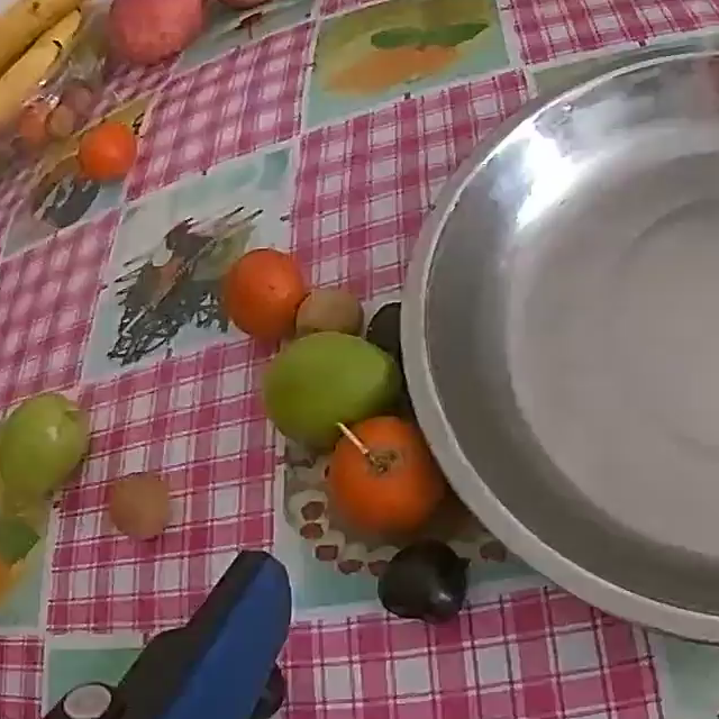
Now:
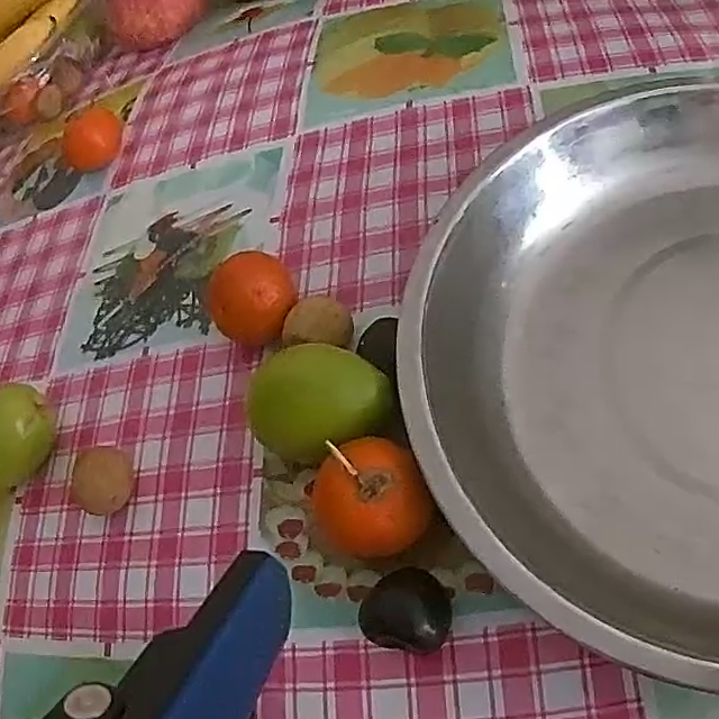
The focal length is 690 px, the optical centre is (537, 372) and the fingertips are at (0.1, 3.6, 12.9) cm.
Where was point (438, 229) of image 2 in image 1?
[435, 215]
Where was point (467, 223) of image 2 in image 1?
[463, 207]
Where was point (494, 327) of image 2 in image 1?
[497, 305]
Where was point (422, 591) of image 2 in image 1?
[437, 561]
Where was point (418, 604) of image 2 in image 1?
[433, 574]
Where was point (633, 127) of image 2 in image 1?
[620, 101]
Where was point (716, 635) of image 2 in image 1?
out of view
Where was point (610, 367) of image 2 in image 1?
[612, 336]
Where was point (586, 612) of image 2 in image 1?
[596, 575]
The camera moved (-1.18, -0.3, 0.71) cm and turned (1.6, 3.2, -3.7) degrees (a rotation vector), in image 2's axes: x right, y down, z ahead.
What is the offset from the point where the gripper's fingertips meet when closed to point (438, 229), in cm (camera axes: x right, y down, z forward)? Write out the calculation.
Match in image 1: (435, 215)
Lens distortion: small
With the camera's turn undone = (435, 215) rotated by (-1.6, -3.2, 3.7) degrees = (406, 226)
Parallax in x = 406 - 438 = -32 px
Pixels from centre = 406 - 537 = -131 px
Depth = (focal length * move right - pixels from centre * move ahead) / parallax = (690 * (-1.18) - (-131) * 0.71) / (-32) = (-814.2 - (-93.01)) / (-32) = -721.19 / (-32) = 22.5 cm
Right of the camera: about -3.3 cm
Down from the camera: about -4.8 cm
Offset = (right, down, depth) - fingertips = (-3.3, -4.8, 22.5) - (0.1, 3.6, 12.9) = (-3.4, -8.4, 9.6) cm
Between the fingers? no
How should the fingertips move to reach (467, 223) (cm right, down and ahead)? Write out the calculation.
Match in image 1: (463, 207)
Lens distortion: small
With the camera's turn undone = (463, 207) rotated by (-1.6, -3.2, 3.7) degrees = (435, 220)
Parallax in x = 435 - 467 = -32 px
Pixels from centre = 435 - 537 = -102 px
Depth = (focal length * move right - pixels from centre * move ahead) / parallax = (690 * (-1.18) - (-102) * 0.71) / (-32) = (-814.2 - (-72.42)) / (-32) = -741.78 / (-32) = 23.2 cm
Right of the camera = (x - centre x) * depth / focal length = (467 - 537) * 23.2 / 690 = -2.4 cm
Down from the camera = (y - centre y) * depth / focal length = (223 - 372) * 23.2 / 690 = -5.0 cm
Offset = (right, down, depth) - fingertips = (-2.4, -5.0, 23.2) - (0.1, 3.6, 12.9) = (-2.5, -8.6, 10.3) cm
Between the fingers? no
